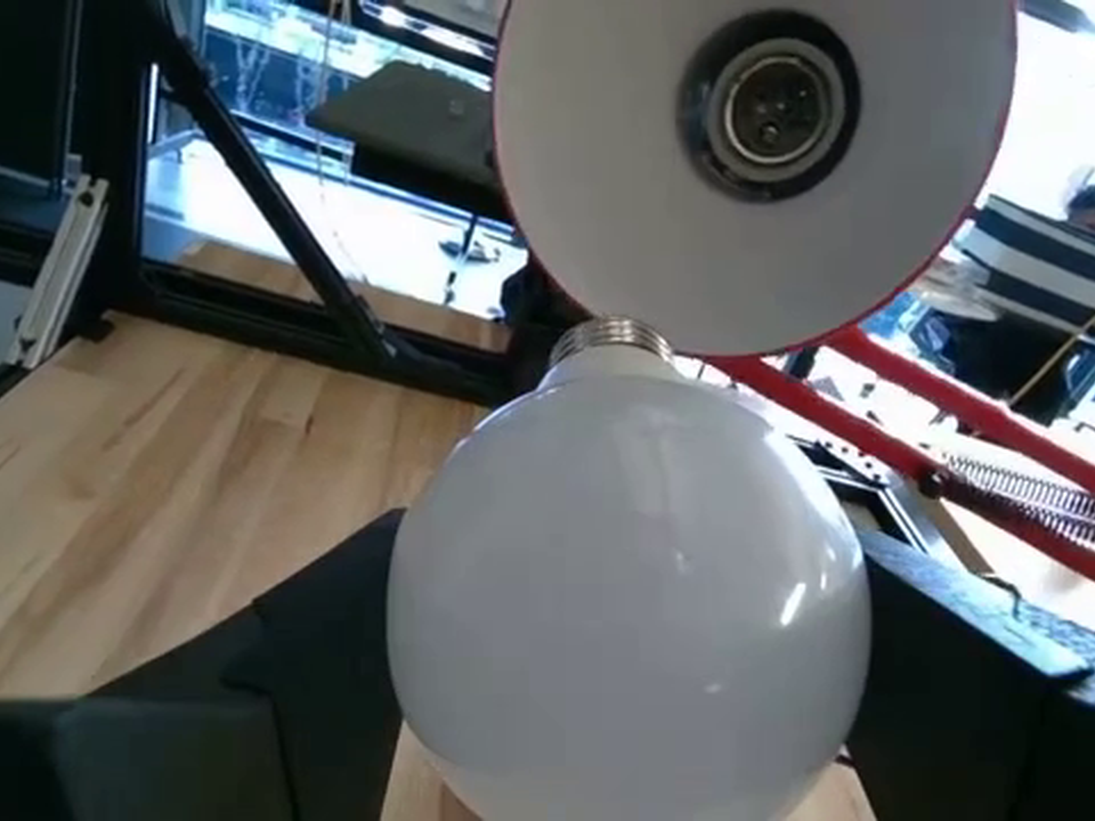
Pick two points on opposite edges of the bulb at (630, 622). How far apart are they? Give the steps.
True size ≈ 4.9 cm
Endpoints: (439, 473), (819, 769)
Size in the image = √((819 - 439)² + (769 - 473)²) = 482 px
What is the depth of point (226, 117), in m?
0.56
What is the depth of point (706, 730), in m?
0.07
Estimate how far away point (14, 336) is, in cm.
53.5
